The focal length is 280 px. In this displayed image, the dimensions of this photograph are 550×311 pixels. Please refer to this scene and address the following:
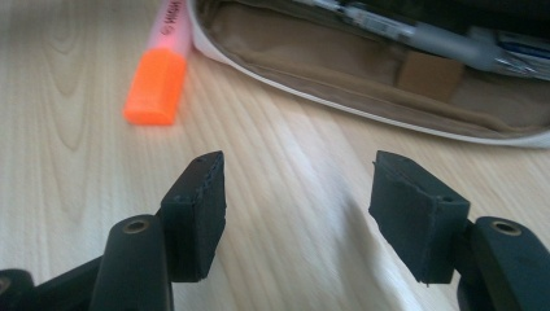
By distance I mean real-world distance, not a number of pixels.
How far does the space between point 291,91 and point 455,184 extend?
0.291ft

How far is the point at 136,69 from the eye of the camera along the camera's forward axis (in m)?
0.169

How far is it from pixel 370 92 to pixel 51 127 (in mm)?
171

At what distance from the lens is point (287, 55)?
15.9 cm

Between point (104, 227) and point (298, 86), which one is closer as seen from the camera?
point (104, 227)

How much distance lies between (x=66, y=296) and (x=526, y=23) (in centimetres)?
19.8

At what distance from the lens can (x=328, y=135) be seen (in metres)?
0.140

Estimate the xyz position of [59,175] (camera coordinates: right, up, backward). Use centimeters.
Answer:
(-10.6, -1.0, -13.8)

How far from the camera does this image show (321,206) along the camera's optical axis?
0.406 ft

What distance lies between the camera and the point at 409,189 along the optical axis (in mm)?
76

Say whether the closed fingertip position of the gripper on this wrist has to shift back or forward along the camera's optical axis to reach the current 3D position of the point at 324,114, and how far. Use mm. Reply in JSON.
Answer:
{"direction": "forward", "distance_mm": 34}

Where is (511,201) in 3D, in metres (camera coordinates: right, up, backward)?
(0.102, -0.020, -0.120)

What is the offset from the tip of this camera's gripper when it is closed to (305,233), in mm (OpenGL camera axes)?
(4, -27, -6)

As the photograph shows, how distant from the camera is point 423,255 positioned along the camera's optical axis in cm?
7.1

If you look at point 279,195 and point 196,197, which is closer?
point 196,197

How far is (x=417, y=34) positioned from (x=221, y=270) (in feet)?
0.466

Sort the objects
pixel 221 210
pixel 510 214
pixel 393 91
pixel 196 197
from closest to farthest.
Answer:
pixel 196 197, pixel 221 210, pixel 510 214, pixel 393 91

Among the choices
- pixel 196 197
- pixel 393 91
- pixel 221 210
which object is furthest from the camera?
pixel 393 91

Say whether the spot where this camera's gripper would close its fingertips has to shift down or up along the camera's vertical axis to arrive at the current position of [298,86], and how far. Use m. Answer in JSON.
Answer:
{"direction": "up", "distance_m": 0.043}

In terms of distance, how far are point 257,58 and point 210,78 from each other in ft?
0.095

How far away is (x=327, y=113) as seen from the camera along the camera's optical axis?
0.480 ft

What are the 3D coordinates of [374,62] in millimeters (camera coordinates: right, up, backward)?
(54, 50, -153)

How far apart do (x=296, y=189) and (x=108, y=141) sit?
0.100m

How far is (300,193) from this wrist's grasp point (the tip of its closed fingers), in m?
0.018

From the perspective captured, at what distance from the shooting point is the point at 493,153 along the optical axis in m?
0.131

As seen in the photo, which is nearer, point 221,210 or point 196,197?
point 196,197

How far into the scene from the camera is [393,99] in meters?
0.142
